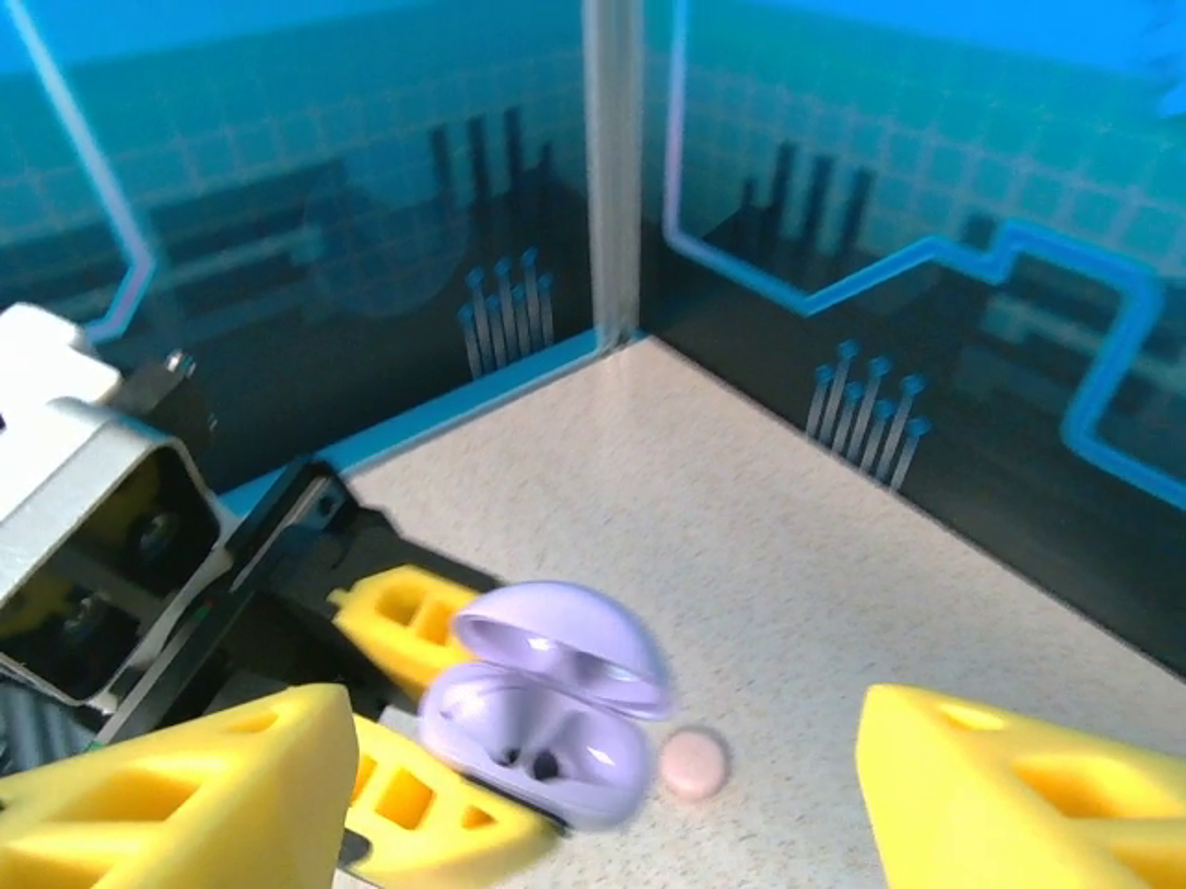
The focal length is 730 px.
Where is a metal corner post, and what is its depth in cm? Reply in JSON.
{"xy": [603, 60], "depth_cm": 77.1}
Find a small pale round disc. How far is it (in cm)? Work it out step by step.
Pixel: (693, 760)
Edge pixels: (693, 728), (693, 799)
Span in the image = 799 − 728 = 71 px
Real span ≈ 4.8 cm
Depth = focal length × real span / span in the image = 730 × 4.8 / 71 = 49.4 cm
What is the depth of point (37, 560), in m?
0.109
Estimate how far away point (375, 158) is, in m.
0.694
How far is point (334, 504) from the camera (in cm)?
19.8
